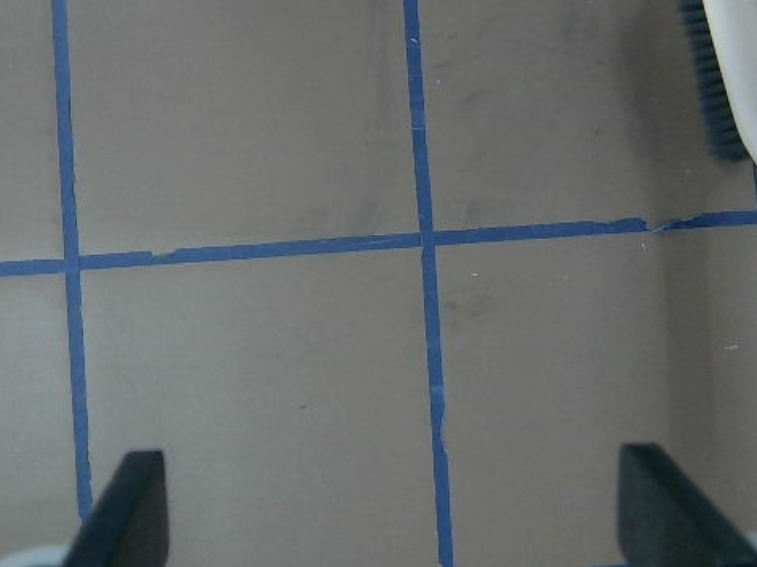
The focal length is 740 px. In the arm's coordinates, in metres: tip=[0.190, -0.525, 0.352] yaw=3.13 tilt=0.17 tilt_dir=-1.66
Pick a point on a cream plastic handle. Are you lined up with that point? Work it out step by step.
Cream plastic handle: at (736, 4)
Going straight down, the gripper lands at: (347, 320)
Gap right in the image ≈ 0.249 m
Gap up in the image ≈ 0.199 m
Image right, in the arm's axes = (cos(yaw), sin(yaw)) = (cos(3.13), sin(3.13)) = (-1.000, 0.012)
Image up, in the arm's axes = (-sin(yaw), cos(yaw)) = (-0.012, -1.000)
Move = gap right × image right + gap up × image up = 0.249 × (-1.000, 0.012) + 0.199 × (-0.012, -1.000) = (-0.251, -0.196) m
New position = tip + move = (0.190, -0.525) + (-0.251, -0.196) = (-0.061, -0.721) m
Length of the move = √((-0.251)² + (-0.196)²) = 0.318 m
Lined up (within 0.02 m)? 0.318 ≥ 0.02, so no
